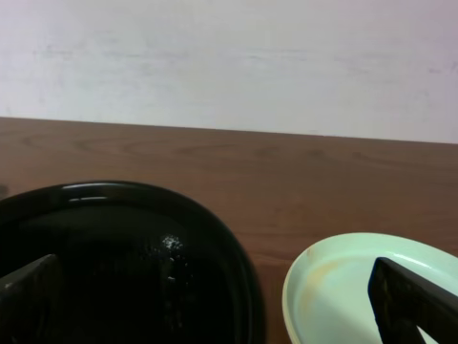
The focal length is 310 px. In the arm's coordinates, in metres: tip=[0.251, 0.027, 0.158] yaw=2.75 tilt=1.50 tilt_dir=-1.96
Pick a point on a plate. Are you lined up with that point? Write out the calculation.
Plate: pixel (348, 287)
Going straight down, the gripper lands: below the picture
Offset right in the picture ≈ 0.117 m
Offset up in the picture ≈ 0.128 m
Picture right, in the arm's axes = (cos(yaw), sin(yaw)) = (cos(2.75), sin(2.75)) = (-0.924, 0.382)
Picture up, in the arm's axes = (-sin(yaw), cos(yaw)) = (-0.382, -0.924)
Move = offset right × picture right + offset up × picture up = 0.117 × (-0.924, 0.382) + 0.128 × (-0.382, -0.924) = (-0.157, -0.074) m
New position = tip + move = (0.251, 0.027) + (-0.157, -0.074) = (0.094, -0.047) m
Distance to move = √((-0.157)² + (-0.074)²) = 0.174 m
Lined up (within 0.02 m)? 0.174 ≥ 0.02, so no
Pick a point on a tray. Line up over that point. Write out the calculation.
Tray: pixel (102, 248)
Going straight down, the gripper lands: below the picture
Offset right in the picture ≈ -0.122 m
Offset up in the picture ≈ 0.175 m
Picture right, in the arm's axes = (cos(yaw), sin(yaw)) = (cos(2.75), sin(2.75)) = (-0.924, 0.382)
Picture up, in the arm's axes = (-sin(yaw), cos(yaw)) = (-0.382, -0.924)
Move = offset right × picture right + offset up × picture up = -0.122 × (-0.924, 0.382) + 0.175 × (-0.382, -0.924) = (0.046, -0.208) m
New position = tip + move = (0.251, 0.027) + (0.046, -0.208) = (0.297, -0.181) m
Distance to move = √(0.046² + (-0.208)²) = 0.213 m
Lined up already (within 0.02 m)? 0.213 ≥ 0.02, so no
